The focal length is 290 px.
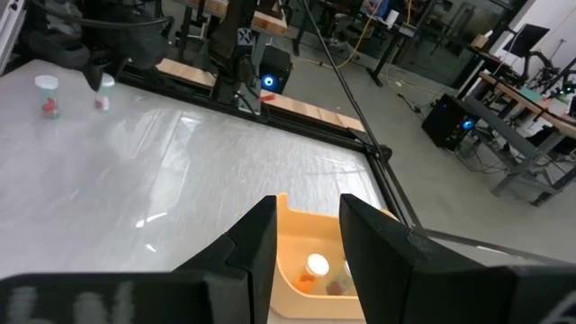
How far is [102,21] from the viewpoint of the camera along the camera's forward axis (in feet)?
1.15

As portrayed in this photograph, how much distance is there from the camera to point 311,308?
30.7 centimetres

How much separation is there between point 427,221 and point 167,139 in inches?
82.60

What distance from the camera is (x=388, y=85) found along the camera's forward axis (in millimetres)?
4719

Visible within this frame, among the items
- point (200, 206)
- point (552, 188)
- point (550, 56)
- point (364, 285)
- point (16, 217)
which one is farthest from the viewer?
point (550, 56)

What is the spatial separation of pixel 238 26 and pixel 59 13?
271 mm

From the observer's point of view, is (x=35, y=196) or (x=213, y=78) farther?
(x=213, y=78)

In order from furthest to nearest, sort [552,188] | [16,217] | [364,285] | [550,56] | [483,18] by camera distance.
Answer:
[483,18] > [550,56] > [552,188] > [16,217] > [364,285]

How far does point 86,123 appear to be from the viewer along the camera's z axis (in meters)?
0.47

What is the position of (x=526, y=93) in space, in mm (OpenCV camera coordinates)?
(2454, -698, 2971)

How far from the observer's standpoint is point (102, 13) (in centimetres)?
34.8

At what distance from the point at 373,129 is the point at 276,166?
276.3cm

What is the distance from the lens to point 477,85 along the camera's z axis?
3.51m

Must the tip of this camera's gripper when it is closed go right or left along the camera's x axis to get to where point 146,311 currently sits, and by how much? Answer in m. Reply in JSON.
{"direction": "left", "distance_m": 0.028}

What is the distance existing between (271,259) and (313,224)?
34.6cm

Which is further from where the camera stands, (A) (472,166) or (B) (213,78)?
(A) (472,166)

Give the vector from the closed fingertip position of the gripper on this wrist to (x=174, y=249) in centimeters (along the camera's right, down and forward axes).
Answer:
(-14.5, 8.8, 24.5)

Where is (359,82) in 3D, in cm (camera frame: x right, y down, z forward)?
(107.5, -115.0, 426.6)

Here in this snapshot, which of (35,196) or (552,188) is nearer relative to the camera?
(35,196)

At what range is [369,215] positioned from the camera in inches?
3.40

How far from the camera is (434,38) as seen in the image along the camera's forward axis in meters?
4.49

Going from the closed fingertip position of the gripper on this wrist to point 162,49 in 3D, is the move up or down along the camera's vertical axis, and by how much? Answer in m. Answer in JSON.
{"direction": "up", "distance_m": 0.164}

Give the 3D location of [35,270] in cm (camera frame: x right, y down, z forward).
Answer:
(-24.5, 10.7, 28.6)

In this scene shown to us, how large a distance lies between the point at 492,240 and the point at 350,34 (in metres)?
3.46

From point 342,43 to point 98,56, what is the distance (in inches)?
184.50

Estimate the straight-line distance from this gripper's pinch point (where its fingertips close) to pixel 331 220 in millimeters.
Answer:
328

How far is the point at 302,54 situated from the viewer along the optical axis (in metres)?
4.24
